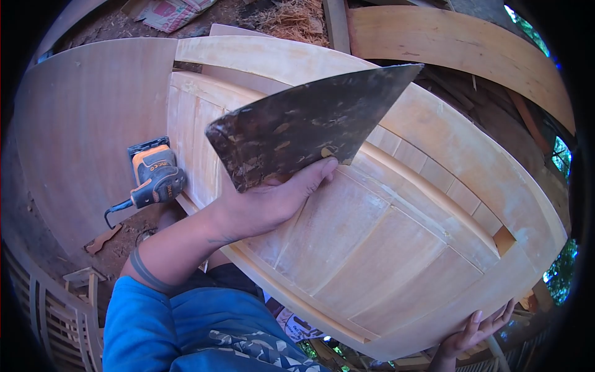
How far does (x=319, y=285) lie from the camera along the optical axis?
0.250m

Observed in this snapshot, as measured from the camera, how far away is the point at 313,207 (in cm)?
20.3

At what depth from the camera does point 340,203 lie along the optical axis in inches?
7.20

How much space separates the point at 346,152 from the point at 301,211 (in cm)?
9.3

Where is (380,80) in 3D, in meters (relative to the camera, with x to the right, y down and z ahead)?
(0.039, -0.050, 0.067)

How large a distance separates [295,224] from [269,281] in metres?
0.161

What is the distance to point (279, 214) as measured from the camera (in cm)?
14.2

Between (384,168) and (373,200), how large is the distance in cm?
3.2

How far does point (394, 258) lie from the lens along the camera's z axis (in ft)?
0.562

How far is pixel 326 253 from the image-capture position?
21.9 centimetres

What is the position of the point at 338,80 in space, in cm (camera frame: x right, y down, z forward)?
(1.7, -4.2, 6.0)

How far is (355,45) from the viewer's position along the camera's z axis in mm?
733

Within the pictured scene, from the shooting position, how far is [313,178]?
0.461ft

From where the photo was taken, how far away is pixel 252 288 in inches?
17.87

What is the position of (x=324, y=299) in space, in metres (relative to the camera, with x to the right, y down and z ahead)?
(0.049, 0.161, 0.257)

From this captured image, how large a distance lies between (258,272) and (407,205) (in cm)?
27.9

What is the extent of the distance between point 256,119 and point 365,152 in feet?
0.378

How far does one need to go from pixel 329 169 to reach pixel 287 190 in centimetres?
3.6
